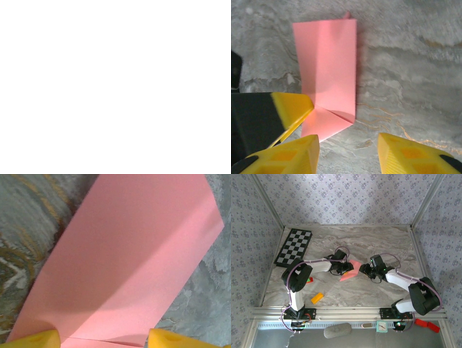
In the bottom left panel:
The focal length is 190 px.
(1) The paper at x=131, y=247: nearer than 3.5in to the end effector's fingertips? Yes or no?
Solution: Yes.
